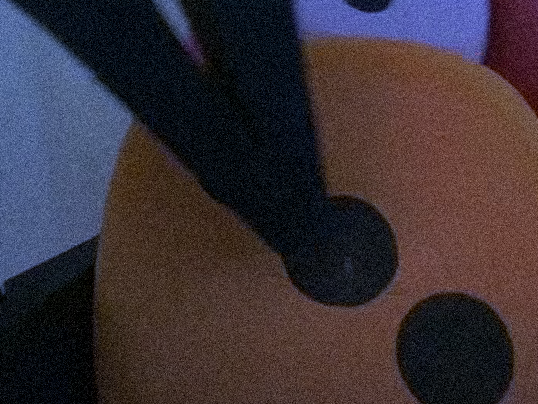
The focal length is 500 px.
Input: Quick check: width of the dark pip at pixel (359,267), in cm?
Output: 1.5 centimeters
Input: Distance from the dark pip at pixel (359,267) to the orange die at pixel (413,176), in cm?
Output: 1.6 centimeters
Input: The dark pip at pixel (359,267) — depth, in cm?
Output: 7.6 centimeters
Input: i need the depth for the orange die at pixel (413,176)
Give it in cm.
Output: 7.8 centimeters
